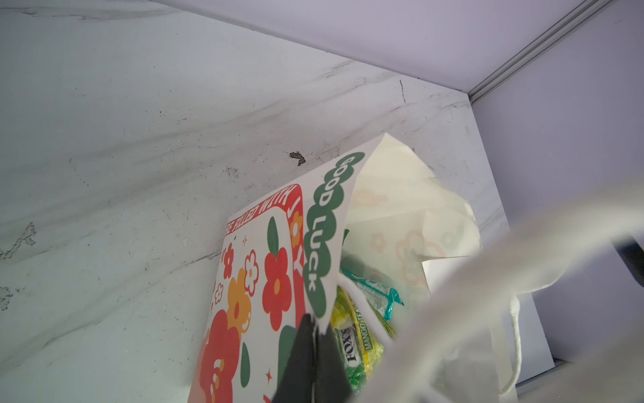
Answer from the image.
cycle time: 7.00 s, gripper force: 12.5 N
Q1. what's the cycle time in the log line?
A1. The cycle time is 7.00 s.

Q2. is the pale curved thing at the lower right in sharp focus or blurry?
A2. blurry

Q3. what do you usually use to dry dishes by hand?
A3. a dish towel

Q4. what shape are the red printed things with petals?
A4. flower-shaped

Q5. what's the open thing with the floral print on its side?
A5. a paper gift bag

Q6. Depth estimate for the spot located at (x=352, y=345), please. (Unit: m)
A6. 0.173 m.

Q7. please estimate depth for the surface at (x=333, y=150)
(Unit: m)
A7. 0.466 m.

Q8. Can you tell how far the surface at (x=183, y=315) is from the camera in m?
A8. 0.298 m.

